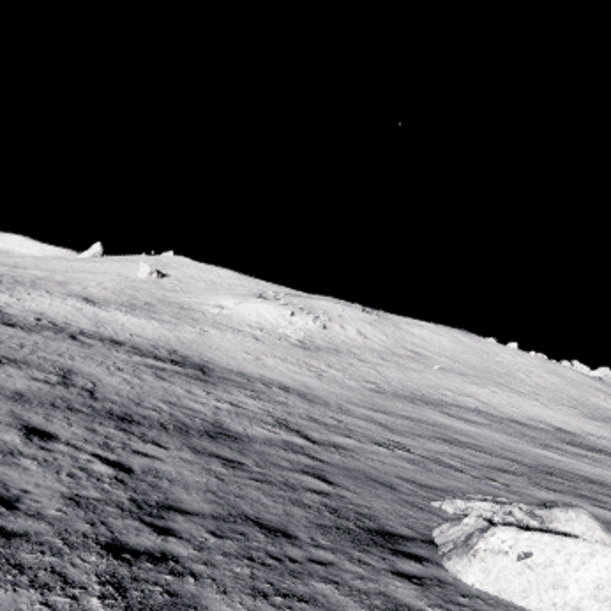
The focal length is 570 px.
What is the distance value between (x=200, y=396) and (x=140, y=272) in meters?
59.4

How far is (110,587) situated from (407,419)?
25780mm

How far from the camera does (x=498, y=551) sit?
26.6 feet

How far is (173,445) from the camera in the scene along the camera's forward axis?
1294cm

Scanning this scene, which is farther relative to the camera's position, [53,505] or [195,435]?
[195,435]

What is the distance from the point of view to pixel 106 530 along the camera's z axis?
23.6 ft

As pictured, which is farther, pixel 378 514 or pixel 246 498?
pixel 378 514

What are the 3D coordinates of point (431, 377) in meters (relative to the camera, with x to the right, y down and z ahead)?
(11.32, 6.69, 50.23)

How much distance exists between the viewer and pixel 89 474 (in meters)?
9.56

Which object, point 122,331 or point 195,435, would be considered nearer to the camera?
point 195,435

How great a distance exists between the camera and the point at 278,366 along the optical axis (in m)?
40.1

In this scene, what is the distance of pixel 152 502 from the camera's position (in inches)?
349

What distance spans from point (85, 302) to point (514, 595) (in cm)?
4740

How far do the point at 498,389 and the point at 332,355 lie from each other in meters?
15.9

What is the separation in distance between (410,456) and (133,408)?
9.43 metres

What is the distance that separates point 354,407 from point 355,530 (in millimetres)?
20256

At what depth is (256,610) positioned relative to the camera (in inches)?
227

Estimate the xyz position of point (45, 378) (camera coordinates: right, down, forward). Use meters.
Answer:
(-8.14, 2.39, 17.50)

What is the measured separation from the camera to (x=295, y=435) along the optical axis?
708 inches

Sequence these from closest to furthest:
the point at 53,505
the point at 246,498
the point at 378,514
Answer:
the point at 53,505, the point at 246,498, the point at 378,514

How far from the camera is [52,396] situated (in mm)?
15258

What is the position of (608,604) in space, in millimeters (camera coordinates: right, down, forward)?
(4095, 4041, 7045)

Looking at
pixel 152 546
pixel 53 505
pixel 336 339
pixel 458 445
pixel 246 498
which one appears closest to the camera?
pixel 152 546
